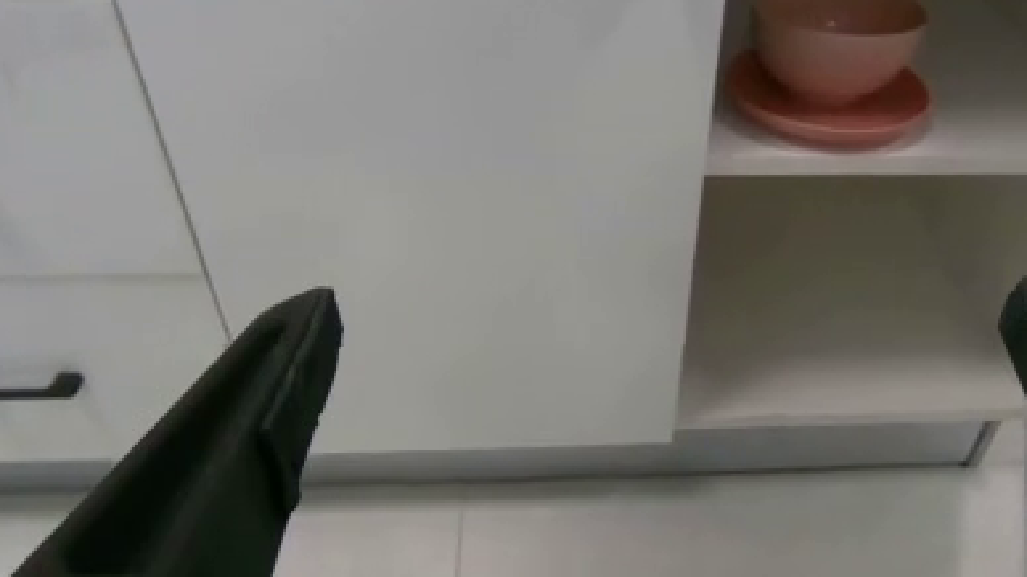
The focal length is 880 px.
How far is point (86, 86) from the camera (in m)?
0.583
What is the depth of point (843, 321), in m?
0.959
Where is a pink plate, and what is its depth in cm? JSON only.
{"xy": [864, 125], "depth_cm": 69.3}
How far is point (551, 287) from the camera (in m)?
0.719
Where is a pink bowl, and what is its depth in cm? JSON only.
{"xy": [845, 9], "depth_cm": 76.7}
